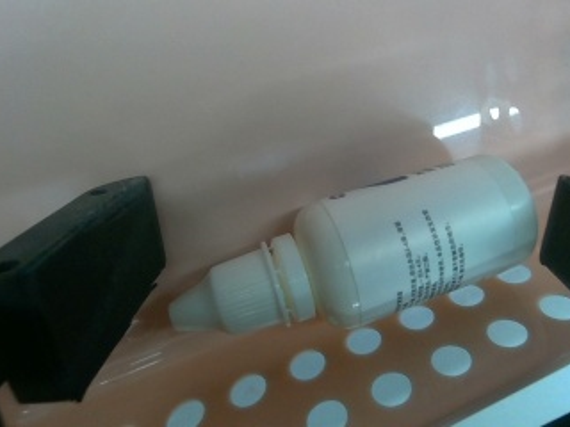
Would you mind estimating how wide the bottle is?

Around 2.9 cm, I'd say.

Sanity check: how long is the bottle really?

8.9 cm, roughly.

